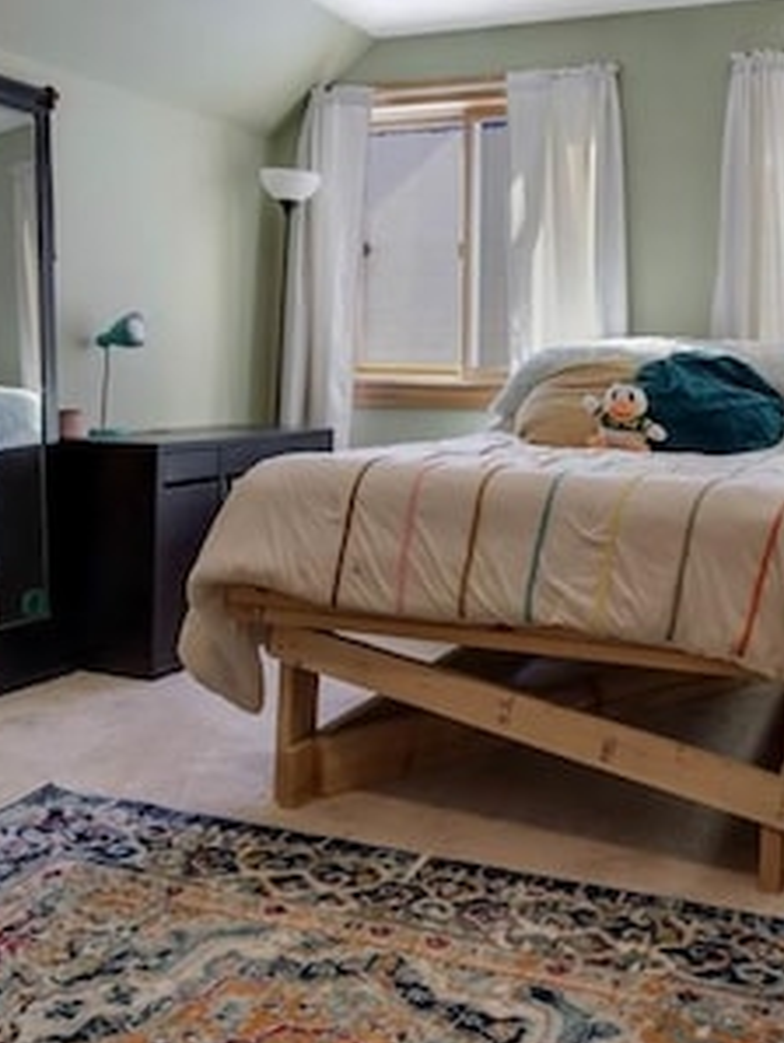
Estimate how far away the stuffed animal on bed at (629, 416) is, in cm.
347.5
